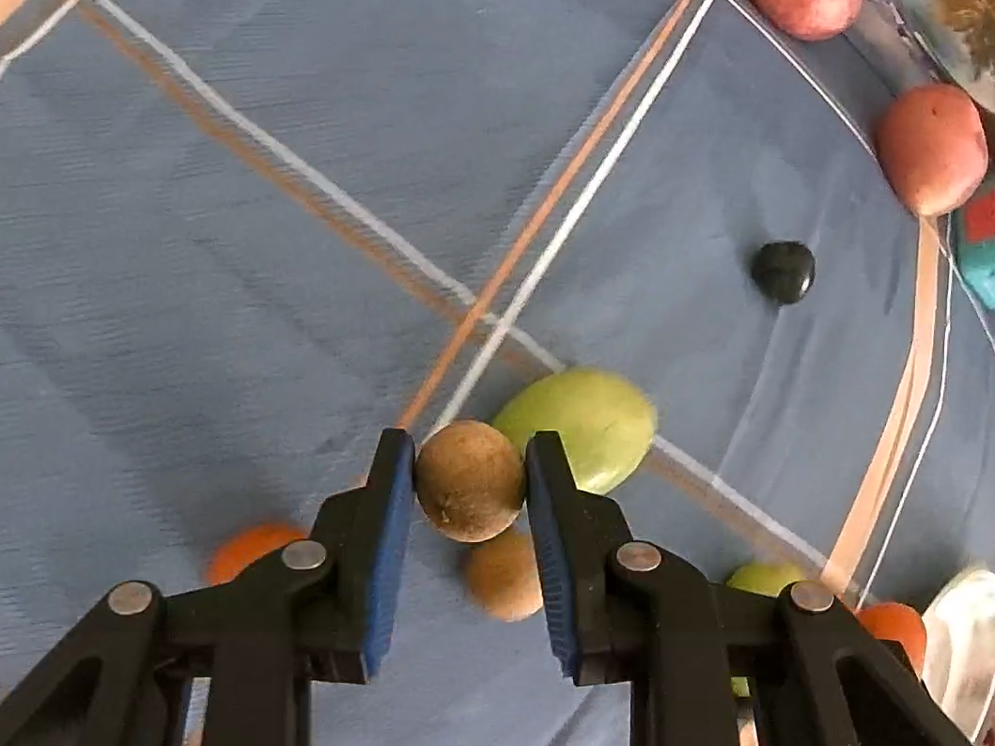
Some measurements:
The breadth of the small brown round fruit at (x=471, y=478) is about 0.022 m.
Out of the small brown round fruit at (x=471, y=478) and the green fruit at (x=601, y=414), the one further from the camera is the green fruit.
